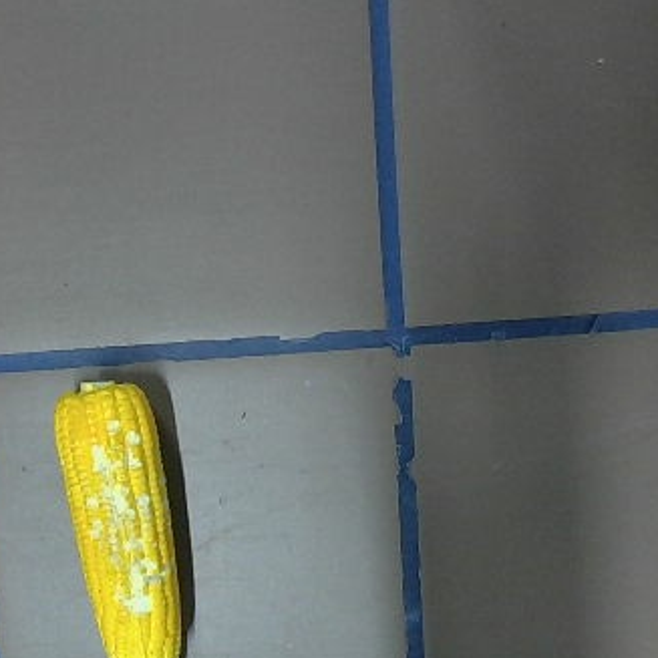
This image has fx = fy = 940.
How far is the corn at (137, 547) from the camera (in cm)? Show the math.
Actual size: about 4.6 cm
Edges: (81, 558), (172, 542)
Apparent size = sqrt((172 - 81)^2 + (558 - 542)^2) = 92 px
Depth = focal length * actual size / apparent size = 940 * 4.6 / 92 = 47.0 cm
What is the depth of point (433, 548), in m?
0.513
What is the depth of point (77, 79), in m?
0.466
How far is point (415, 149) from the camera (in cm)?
47.0
